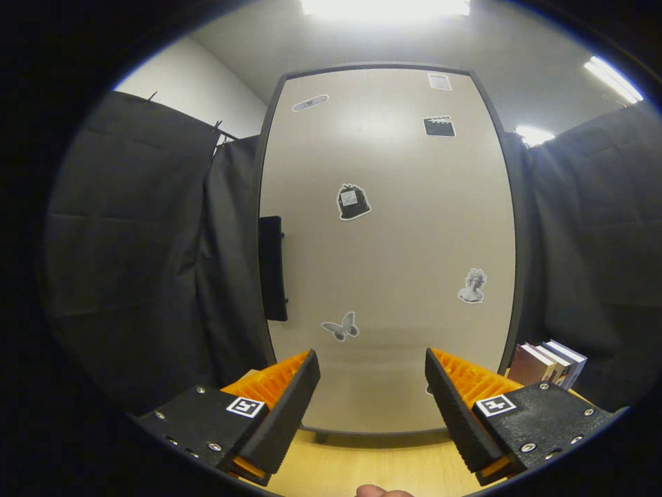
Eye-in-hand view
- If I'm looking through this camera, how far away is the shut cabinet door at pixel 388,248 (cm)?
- 27.4 cm from the camera.
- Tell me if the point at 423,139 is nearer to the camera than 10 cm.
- nope
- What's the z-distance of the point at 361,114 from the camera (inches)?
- About 11.4 in from the camera.
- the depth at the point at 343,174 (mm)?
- About 291 mm.
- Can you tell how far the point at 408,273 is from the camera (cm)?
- 26.7 cm or so.
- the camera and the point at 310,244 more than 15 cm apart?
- yep
